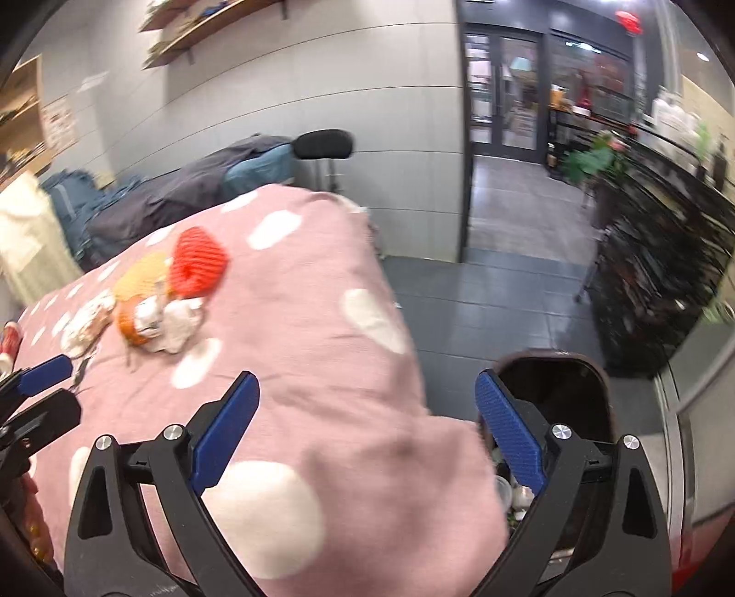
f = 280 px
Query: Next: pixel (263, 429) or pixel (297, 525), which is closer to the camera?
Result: Pixel (297, 525).
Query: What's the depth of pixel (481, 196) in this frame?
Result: 242.7 centimeters.
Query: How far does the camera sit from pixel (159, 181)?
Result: 136.2 centimeters.
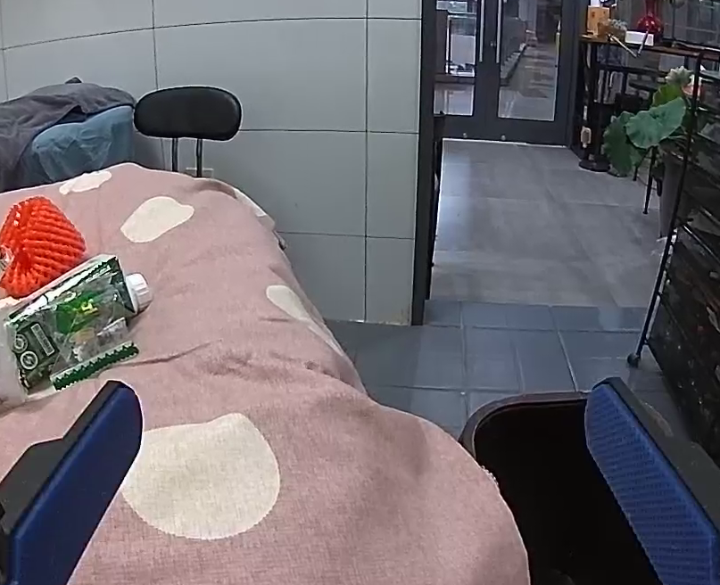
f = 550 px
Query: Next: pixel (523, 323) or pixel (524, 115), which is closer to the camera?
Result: Pixel (523, 323).
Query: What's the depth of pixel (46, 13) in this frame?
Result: 130.5 centimeters.
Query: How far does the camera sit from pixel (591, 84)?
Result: 377.8 centimeters.
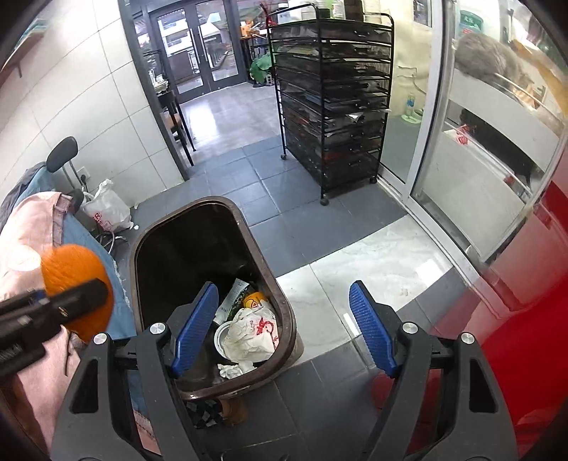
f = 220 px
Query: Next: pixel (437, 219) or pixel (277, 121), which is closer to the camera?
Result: Pixel (437, 219).
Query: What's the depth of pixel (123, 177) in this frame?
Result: 107.4 centimeters.
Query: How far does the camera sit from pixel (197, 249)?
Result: 42.1 centimeters.
